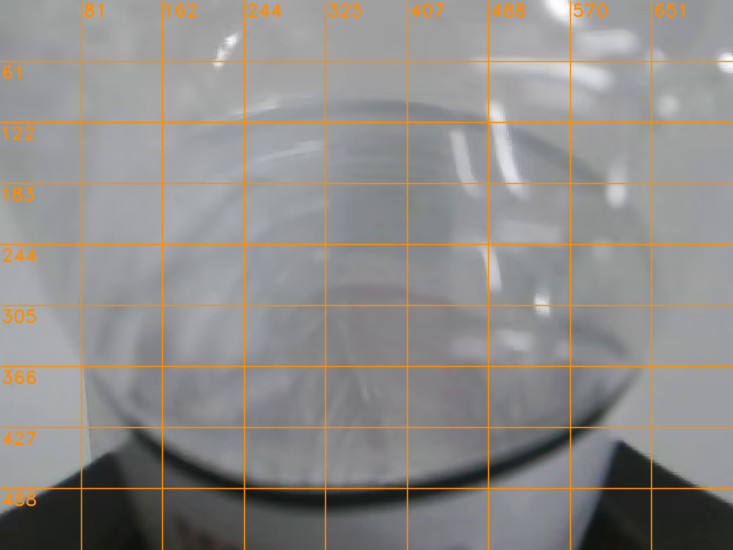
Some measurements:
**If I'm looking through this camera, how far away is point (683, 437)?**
approx. 33.2 cm

